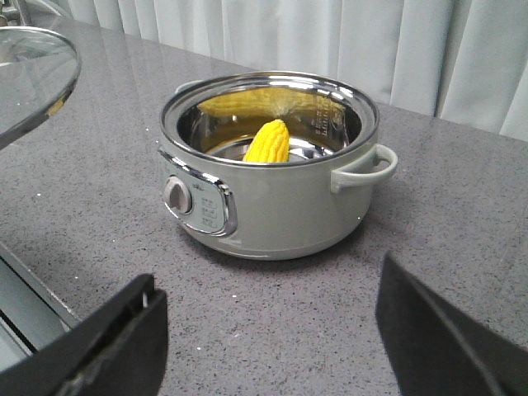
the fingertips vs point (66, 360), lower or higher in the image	higher
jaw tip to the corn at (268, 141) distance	0.374 meters
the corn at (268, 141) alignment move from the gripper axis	right 0.002 meters / down 0.045 meters
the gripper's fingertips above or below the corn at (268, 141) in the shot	below
